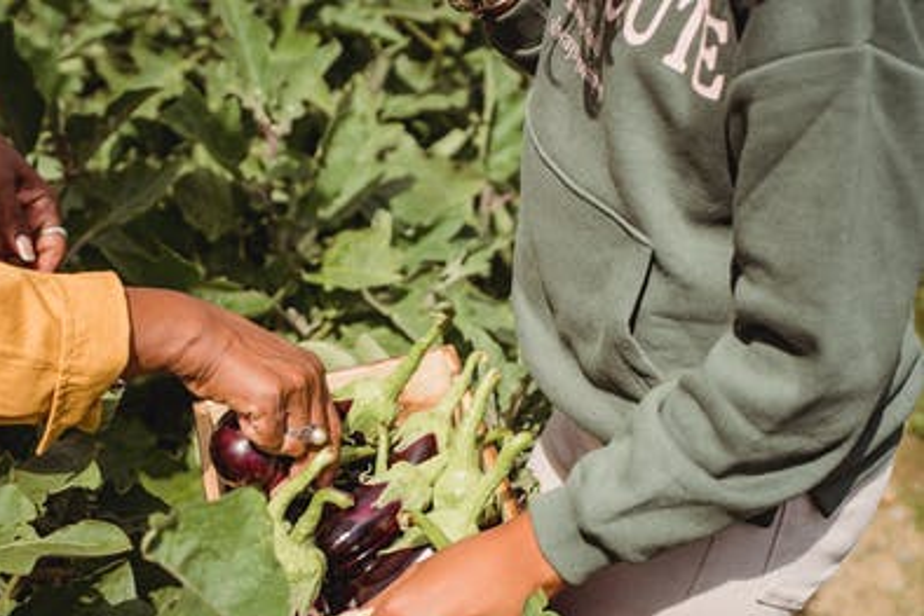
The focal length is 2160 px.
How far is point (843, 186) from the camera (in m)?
1.192
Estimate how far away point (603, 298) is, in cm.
142.7
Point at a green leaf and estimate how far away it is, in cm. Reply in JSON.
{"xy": [5, 542], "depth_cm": 144.4}
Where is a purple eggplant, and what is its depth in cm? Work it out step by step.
Position in the image: (357, 528)
Endpoints: (327, 556), (397, 502)
Span in the image = sqrt((397 - 327)**2 + (556 - 502)**2) = 88 px
Actual span ~ 6.4 cm
Depth = focal length * actual span / span in the image = 2160 * 6.4 / 88 = 157.1 cm
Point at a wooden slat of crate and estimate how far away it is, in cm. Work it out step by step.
Position in the image: (409, 399)
Endpoints: (198, 443), (458, 364)
Span in the image = sqrt((458 - 198)**2 + (443 - 364)**2) = 272 px
Actual span ~ 21.8 cm
Depth = focal length * actual span / span in the image = 2160 * 21.8 / 272 = 173.1 cm
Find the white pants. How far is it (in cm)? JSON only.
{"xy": [690, 603], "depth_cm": 147.6}
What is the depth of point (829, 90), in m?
1.175
